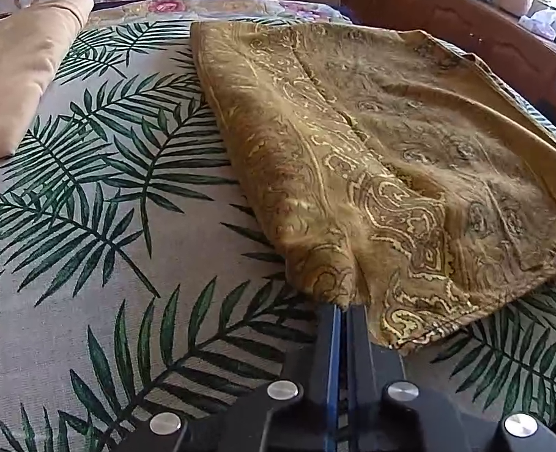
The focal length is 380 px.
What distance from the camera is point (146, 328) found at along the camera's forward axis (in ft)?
0.487

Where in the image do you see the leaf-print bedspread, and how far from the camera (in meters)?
[48, 279], 0.154 meters

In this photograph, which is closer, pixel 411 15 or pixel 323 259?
pixel 323 259

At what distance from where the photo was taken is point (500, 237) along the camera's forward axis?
0.183 metres

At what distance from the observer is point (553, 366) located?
0.154 metres

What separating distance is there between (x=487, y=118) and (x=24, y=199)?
1.092 feet

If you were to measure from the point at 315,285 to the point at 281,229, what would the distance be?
2.9 centimetres

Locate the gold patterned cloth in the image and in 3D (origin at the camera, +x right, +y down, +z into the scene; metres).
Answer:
(403, 156), at (0.078, -0.044, 0.225)

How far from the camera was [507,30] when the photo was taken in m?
1.137

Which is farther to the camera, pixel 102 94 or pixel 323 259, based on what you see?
pixel 102 94

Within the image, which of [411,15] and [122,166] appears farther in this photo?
[411,15]

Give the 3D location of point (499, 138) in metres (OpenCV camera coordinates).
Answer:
(0.168, -0.069, 0.250)

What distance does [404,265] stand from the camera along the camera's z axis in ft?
0.527

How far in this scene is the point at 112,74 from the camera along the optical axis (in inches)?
11.09

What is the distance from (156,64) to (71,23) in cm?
11.8

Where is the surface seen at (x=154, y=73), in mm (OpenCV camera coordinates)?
(-108, -125, 288)

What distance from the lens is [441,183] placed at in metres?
0.200

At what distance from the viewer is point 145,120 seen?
0.801 ft

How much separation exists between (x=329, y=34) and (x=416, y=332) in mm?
326
